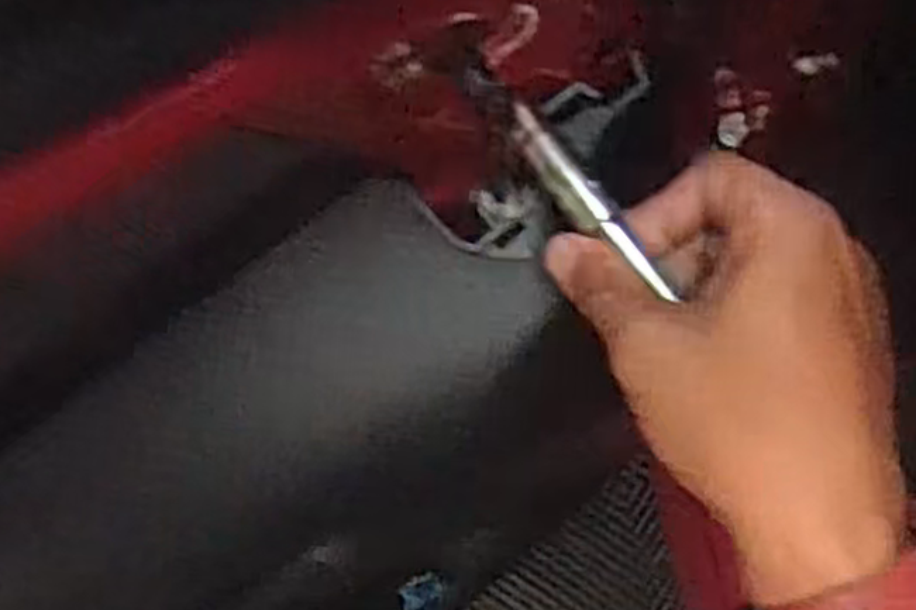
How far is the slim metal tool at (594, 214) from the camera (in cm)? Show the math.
Edges: (512, 106), (676, 303)
Actual size parallel to the image plane ~ 8.6 cm
Apparent size = sqrt((676 - 512)**2 + (303 - 106)**2) = 256 px
Focal length ~ 1100 px
Depth = focal length * actual size / apparent size = 1100 * 8.6 / 256 = 37.0 cm
